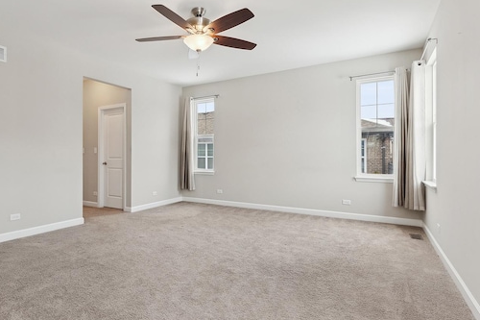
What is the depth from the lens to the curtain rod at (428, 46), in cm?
386.3
